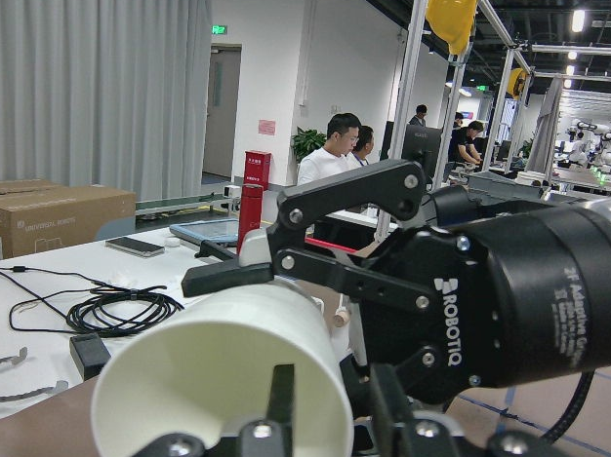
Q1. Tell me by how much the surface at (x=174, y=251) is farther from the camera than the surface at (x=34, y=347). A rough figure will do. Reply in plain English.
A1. It's 567 millimeters deeper.

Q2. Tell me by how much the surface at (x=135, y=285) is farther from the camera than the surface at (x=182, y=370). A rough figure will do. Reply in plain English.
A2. It's 917 millimeters deeper.

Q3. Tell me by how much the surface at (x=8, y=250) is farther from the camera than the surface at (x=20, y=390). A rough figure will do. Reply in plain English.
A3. It's 1858 millimeters deeper.

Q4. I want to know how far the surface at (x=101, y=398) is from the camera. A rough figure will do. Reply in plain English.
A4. Approximately 150 millimeters.

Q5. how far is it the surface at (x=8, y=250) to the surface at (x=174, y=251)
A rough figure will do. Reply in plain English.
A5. My estimate is 1733 millimeters.

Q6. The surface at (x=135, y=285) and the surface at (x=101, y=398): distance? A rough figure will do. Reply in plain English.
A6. approx 1004 millimeters

